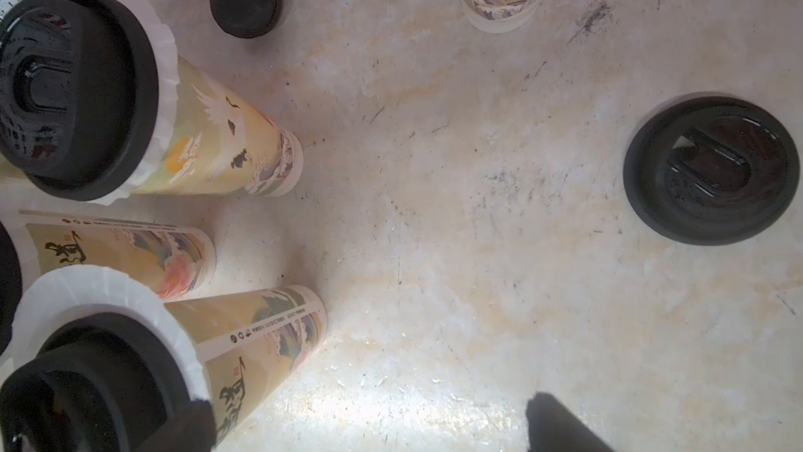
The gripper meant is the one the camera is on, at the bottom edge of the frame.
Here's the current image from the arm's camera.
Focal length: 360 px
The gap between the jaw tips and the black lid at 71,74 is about 18.2 cm.
